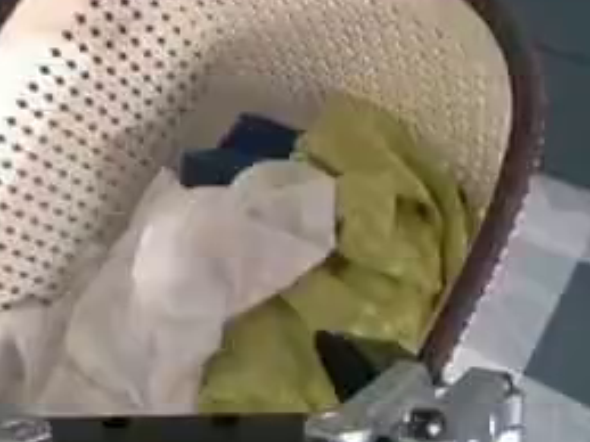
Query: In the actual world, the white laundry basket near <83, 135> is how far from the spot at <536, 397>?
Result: 12.5 inches
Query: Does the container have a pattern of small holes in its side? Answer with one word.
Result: Yes
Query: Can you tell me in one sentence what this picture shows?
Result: A camera looks down into a pale, perforated basket with a dark rim that holds crumpled white, yellow-green and dark blue fabric, with part of a metallic gripper at the bottom edge.
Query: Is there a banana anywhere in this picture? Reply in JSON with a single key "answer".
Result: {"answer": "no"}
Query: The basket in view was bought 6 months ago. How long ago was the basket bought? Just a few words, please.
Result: 6 months ago
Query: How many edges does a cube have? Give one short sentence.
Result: A cube has twelve edges.
